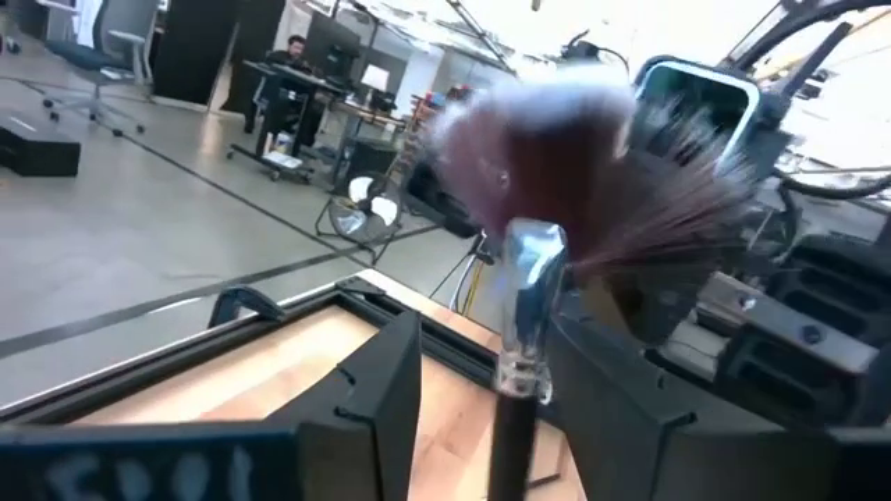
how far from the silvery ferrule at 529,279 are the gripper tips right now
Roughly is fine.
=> 2 centimeters
